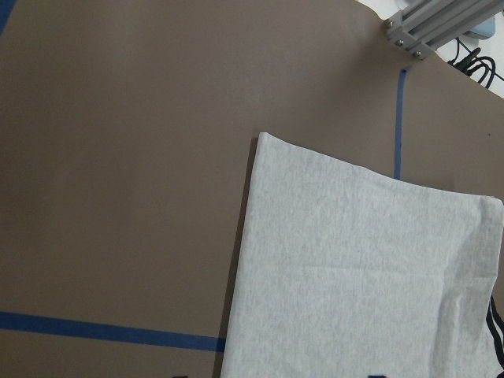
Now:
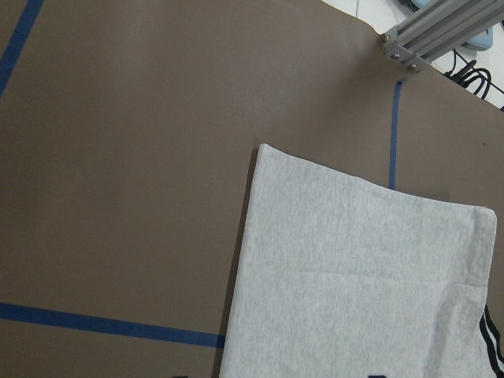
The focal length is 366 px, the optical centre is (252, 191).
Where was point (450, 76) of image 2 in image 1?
[453, 65]
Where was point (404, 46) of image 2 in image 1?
[409, 32]
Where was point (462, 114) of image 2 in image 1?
[467, 102]
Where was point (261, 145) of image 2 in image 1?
[261, 133]
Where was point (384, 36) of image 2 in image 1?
[388, 22]
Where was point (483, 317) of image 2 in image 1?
[489, 310]
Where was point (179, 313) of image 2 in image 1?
[178, 312]
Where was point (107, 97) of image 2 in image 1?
[98, 84]
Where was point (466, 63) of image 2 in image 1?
[469, 52]
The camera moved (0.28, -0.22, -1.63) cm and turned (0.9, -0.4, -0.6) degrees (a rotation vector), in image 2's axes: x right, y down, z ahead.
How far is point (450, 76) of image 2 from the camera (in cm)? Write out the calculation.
In image 1: (453, 65)
Lens distortion: small
Without the rotation = (453, 65) rotated by (-0.9, 0.4, 0.6) degrees = (457, 73)
Parallax in x = 457 - 450 = 7 px, too small to triangulate
Depth by eye ~ 65.7 cm
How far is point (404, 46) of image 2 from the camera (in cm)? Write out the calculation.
In image 1: (409, 32)
Lens distortion: small
Without the rotation = (409, 32) rotated by (-0.9, 0.4, 0.6) degrees = (413, 40)
Parallax in x = 413 - 404 = 9 px, too small to triangulate
Depth by eye ~ 46.4 cm
